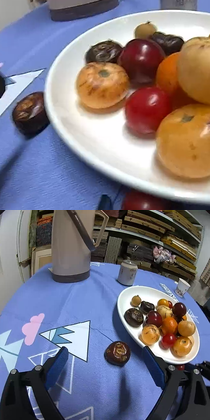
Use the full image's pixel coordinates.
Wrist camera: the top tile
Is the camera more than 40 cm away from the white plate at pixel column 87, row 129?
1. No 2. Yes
1.
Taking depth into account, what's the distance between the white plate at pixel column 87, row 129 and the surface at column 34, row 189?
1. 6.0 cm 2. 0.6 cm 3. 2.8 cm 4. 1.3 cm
1.
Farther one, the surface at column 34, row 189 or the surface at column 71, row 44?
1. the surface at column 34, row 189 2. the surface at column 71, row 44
2.
